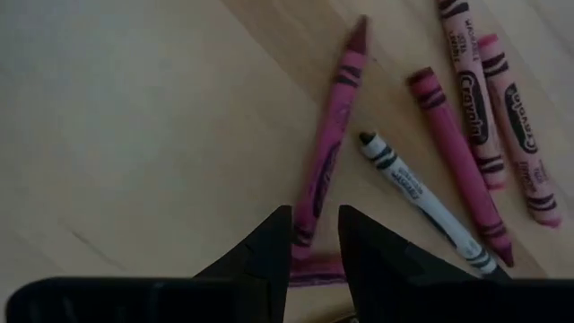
- camera range to the point at (113, 95): 101mm.
- the grey-silver crayon at pixel (421, 202) camera range: 113mm.
- distance from camera to the point at (85, 216): 107mm.
